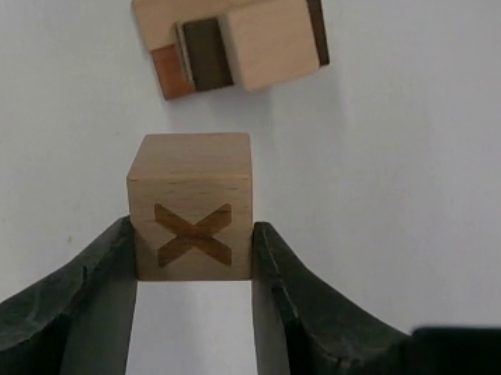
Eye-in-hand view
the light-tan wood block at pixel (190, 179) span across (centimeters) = 3
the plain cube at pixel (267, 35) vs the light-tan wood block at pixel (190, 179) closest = light-tan wood block
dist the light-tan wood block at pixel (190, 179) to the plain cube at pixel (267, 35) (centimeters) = 9
